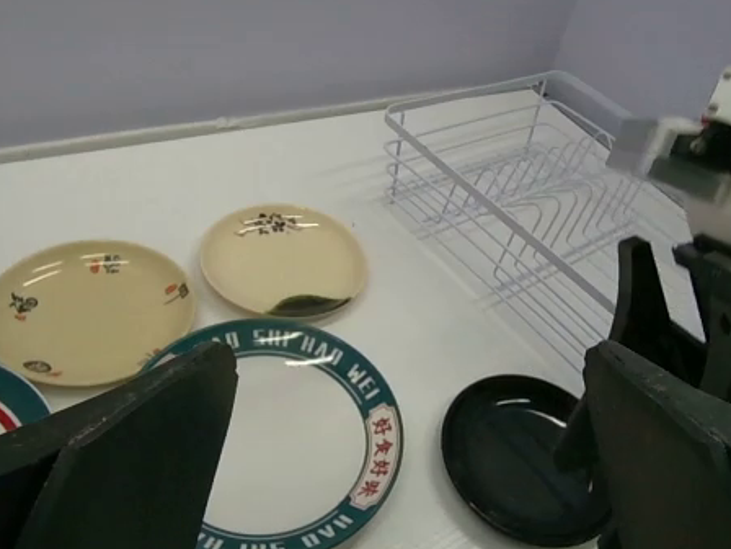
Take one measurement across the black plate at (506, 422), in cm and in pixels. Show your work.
Physical span ≈ 14.0 cm
Edge pixels: (497, 377), (539, 545)
Span in the image = √((539 − 497)² + (545 − 377)²) = 173 px
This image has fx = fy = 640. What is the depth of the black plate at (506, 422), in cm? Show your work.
Depth = focal length × physical span / span in the image = 640 × 14.0 / 173 = 51.8 cm
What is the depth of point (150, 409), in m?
0.104
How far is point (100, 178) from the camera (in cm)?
61.4
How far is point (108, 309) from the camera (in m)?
0.503
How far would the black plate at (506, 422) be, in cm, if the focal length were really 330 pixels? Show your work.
Depth = focal length × physical span / span in the image = 330 × 14.0 / 173 = 26.7 cm
